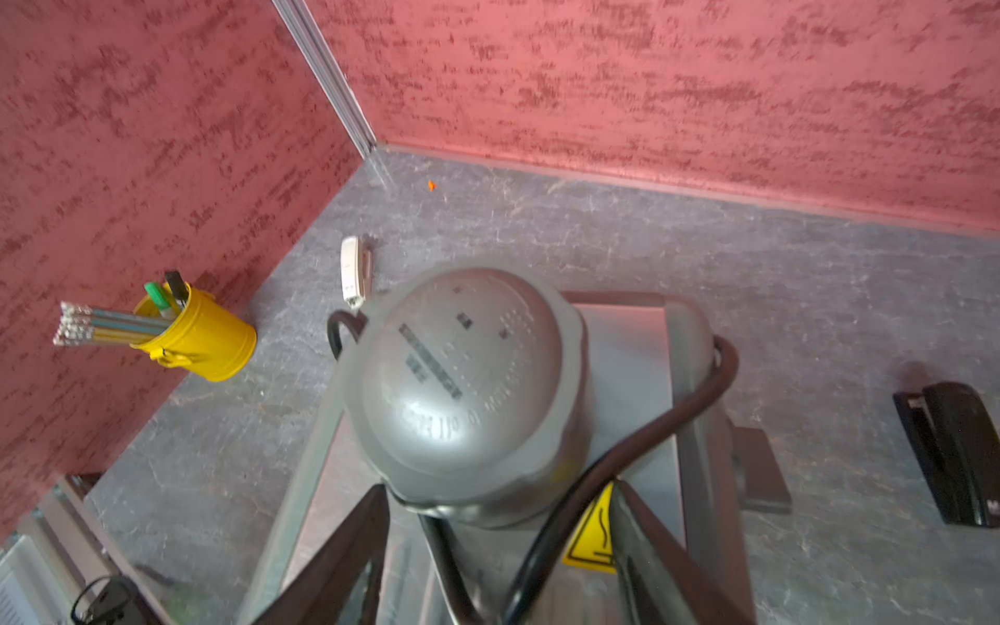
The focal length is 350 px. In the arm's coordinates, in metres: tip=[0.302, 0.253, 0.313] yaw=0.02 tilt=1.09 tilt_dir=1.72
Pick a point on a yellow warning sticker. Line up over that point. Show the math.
Yellow warning sticker: pixel (588, 554)
Going straight down, the gripper lands at: (495, 506)
Error right in the picture: about 0.023 m
Error up in the picture: about -0.009 m
Picture right, in the arm's axes = (cos(yaw), sin(yaw)) = (cos(0.02), sin(0.02)) = (1.000, 0.020)
Picture up, in the arm's axes = (-sin(yaw), cos(yaw)) = (-0.020, 1.000)
Move = error right * picture right + error up * picture up = 0.023 * (1.000, 0.020) + (-0.009) * (-0.020, 1.000) = (0.023, -0.009) m
Goal = tip + move = (0.302, 0.253) + (0.023, -0.009) = (0.325, 0.244) m
Distance to move = sqrt(0.023^2 + (-0.009)^2) = 0.025 m
Lined up before moving (within 0.02 m)? 0.025 >= 0.02, so no
